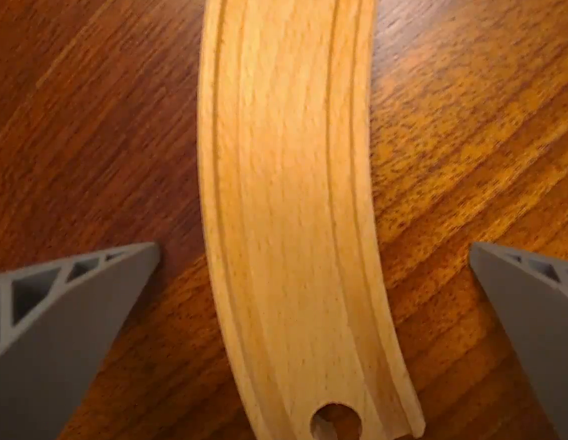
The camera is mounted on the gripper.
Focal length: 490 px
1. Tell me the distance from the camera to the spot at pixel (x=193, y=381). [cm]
13.7
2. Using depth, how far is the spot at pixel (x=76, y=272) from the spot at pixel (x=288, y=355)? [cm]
5.2
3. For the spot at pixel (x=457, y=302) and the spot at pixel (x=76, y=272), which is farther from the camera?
spot at pixel (x=457, y=302)
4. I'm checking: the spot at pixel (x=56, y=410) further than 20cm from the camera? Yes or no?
no
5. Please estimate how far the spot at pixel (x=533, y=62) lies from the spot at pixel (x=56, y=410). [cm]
12.8
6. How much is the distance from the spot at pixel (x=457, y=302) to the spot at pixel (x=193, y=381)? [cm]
7.2
